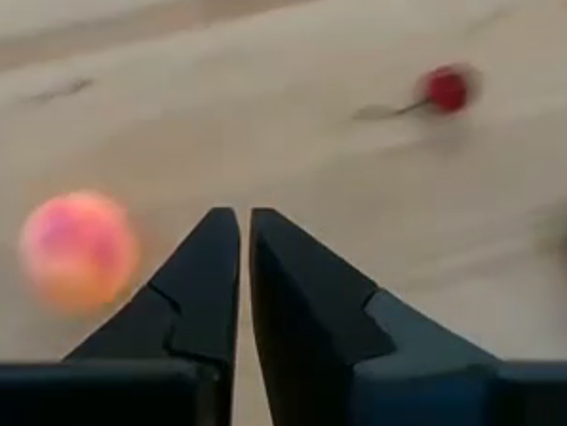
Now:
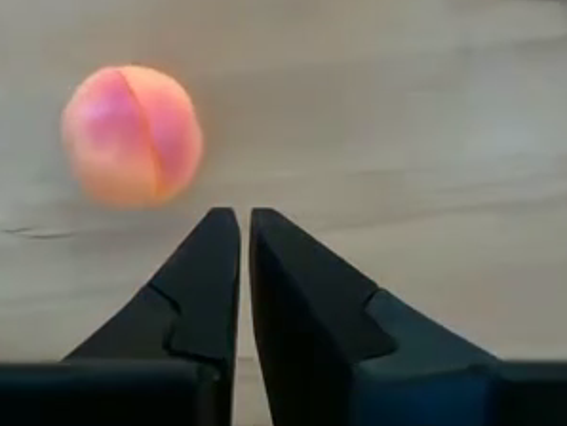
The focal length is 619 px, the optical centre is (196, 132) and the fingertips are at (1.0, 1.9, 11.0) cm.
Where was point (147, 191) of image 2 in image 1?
[89, 289]
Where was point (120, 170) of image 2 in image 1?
[67, 273]
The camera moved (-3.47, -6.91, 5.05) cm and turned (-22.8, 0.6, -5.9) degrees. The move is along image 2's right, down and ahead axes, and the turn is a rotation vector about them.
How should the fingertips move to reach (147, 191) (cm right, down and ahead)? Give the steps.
Match in image 1: (89, 289)
Lens distortion: small
With the camera's turn undone = (89, 289) rotated by (22.8, -0.6, 5.9) degrees = (81, 27)
Disparity in y = 27 − 191 = -164 px
Pixels from centre = 27 − 132 = -105 px
Depth = (focal length × move down − pixels from centre × move ahead) / disparity = (619 × (-6.91) − (-105) × 5.05) / (-164) = (-4277.29 − (-530.25)) / (-164) = -3747.04 / (-164) = 22.8 cm
Right of the camera = (x − centre x) × depth / focal length = (147 − 196) × 22.8 / 619 = -1.8 cm
Down from the camera = (y − centre y) × depth / focal length = (191 − 132) × 22.8 / 619 = 2.2 cm
Offset = (right, down, depth) − fingertips = (-1.8, 2.2, 22.8) − (1.0, 1.9, 11.0) = (-2.8, 0.3, 11.8) cm
Between the fingers? no
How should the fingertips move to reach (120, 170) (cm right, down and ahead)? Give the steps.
Match in image 1: (67, 273)
Lens distortion: small
With the camera's turn undone = (67, 273) rotated by (22.8, -0.6, 5.9) degrees = (60, 9)
Disparity in y = 9 − 170 = -161 px
Pixels from centre = 9 − 132 = -123 px
Depth = (focal length × move down − pixels from centre × move ahead) / disparity = (619 × (-6.91) − (-123) × 5.05) / (-161) = (-4277.29 − (-621.15)) / (-161) = -3656.14 / (-161) = 22.7 cm
Right of the camera = (x − centre x) × depth / focal length = (120 − 196) × 22.7 / 619 = -2.8 cm
Down from the camera = (y − centre y) × depth / focal length = (170 − 132) × 22.7 / 619 = 1.4 cm
Offset = (right, down, depth) − fingertips = (-2.8, 1.4, 22.7) − (1.0, 1.9, 11.0) = (-3.8, -0.5, 11.7) cm
Between the fingers? no
